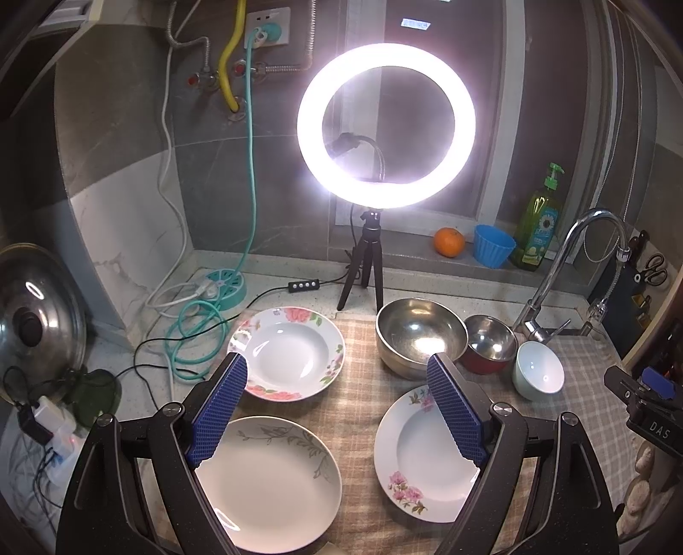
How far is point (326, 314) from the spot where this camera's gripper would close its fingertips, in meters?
0.400

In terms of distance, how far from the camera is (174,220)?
0.513 metres

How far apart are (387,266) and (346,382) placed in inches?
11.79

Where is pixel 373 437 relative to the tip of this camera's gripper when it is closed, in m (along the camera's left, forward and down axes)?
(-0.049, 0.174, 0.170)

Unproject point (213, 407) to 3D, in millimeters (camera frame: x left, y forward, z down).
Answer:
(44, 78, 44)

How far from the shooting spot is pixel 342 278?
1.975ft

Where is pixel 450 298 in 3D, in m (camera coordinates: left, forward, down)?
(-0.273, 0.586, 0.036)

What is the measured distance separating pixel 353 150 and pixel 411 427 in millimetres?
523

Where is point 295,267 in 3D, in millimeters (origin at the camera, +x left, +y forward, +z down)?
(96, 601, -37)

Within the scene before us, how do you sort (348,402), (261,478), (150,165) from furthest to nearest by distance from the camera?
(150,165) → (348,402) → (261,478)

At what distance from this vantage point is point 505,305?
0.572 meters

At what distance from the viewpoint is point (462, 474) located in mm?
247

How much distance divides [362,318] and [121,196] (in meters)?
0.531

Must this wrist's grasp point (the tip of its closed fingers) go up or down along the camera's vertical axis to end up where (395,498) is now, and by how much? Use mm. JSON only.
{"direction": "down", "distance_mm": 208}

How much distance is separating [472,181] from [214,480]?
0.784m

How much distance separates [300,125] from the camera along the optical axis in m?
0.291

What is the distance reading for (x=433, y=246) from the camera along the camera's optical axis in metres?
0.602

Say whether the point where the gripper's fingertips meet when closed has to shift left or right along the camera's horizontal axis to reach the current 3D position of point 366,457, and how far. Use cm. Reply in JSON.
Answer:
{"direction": "right", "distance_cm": 3.8}

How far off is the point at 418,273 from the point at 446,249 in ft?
0.279

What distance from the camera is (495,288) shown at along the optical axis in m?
0.568

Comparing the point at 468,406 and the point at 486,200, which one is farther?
the point at 486,200

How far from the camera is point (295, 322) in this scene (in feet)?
1.433

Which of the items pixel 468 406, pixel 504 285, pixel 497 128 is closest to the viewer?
pixel 468 406

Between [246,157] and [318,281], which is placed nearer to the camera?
[246,157]

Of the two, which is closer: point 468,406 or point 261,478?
point 468,406

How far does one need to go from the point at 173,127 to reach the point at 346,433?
66.3 centimetres

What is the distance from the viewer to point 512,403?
330 millimetres
